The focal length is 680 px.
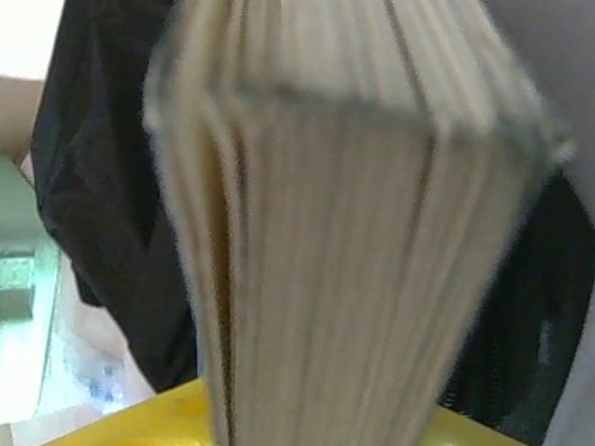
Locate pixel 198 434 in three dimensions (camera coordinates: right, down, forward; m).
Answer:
(-0.011, 0.022, 0.073)

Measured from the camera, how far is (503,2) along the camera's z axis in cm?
27.2

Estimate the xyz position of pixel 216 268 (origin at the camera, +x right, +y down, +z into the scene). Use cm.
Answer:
(-0.6, 0.3, 5.1)

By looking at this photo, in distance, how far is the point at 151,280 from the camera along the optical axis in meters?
0.39

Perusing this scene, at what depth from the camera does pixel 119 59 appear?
0.38 metres

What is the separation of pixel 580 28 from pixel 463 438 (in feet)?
0.71

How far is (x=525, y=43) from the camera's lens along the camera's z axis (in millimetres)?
267

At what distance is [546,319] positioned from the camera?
9.41 inches

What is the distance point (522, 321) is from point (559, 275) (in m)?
0.02

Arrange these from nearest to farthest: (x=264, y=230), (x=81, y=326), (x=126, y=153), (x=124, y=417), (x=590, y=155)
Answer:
(x=264, y=230) < (x=124, y=417) < (x=590, y=155) < (x=126, y=153) < (x=81, y=326)

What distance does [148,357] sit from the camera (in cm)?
40.9

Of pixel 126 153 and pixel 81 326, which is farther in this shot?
pixel 81 326

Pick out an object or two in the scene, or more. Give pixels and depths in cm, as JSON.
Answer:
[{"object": "bag", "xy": [119, 146], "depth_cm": 39.0}]

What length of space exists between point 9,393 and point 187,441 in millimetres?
712

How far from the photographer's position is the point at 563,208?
0.799 feet

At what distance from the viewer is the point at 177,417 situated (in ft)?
0.26

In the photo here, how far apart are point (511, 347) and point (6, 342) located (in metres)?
0.56

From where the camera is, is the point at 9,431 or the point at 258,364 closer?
the point at 258,364
